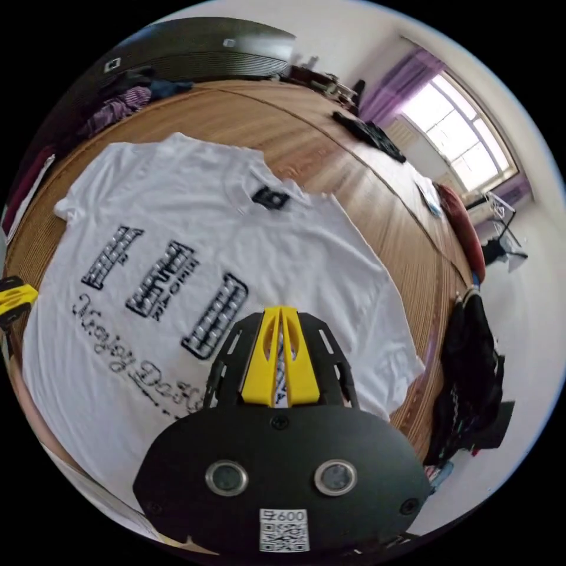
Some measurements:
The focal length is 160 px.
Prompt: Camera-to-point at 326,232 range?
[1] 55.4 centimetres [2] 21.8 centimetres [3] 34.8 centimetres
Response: 3

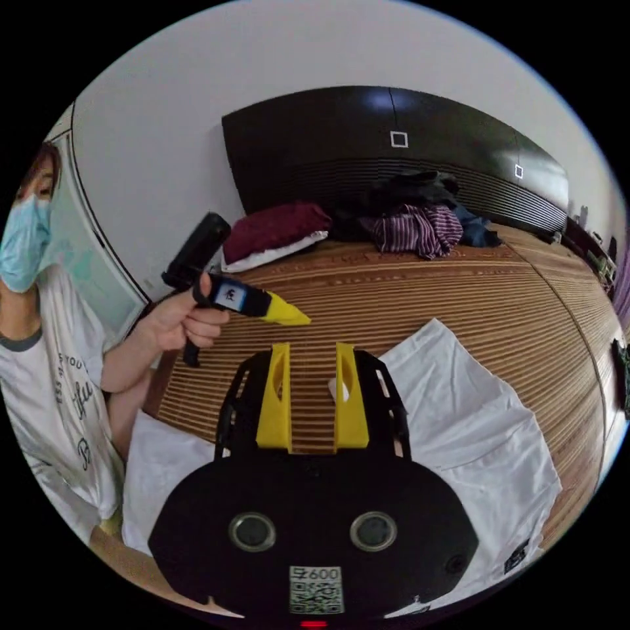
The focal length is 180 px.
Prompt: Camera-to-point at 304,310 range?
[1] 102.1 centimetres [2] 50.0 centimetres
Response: 2

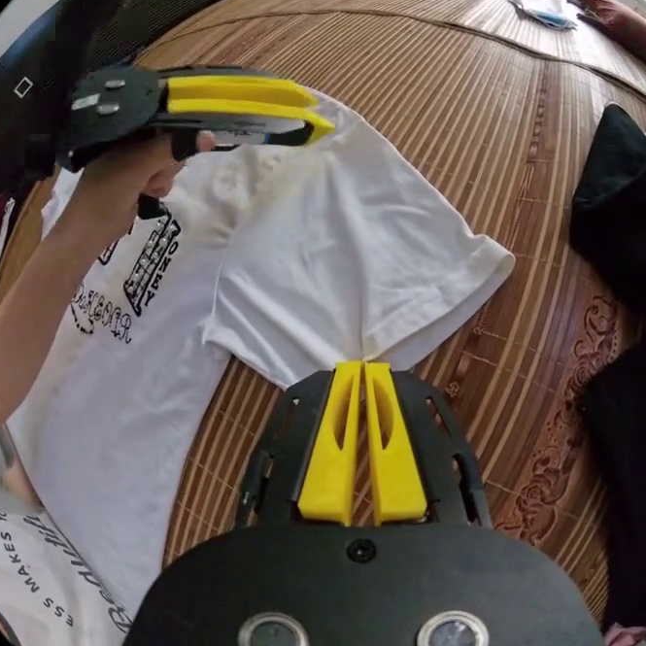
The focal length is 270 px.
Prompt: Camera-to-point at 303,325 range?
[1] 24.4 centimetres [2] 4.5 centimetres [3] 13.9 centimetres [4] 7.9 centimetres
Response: 1

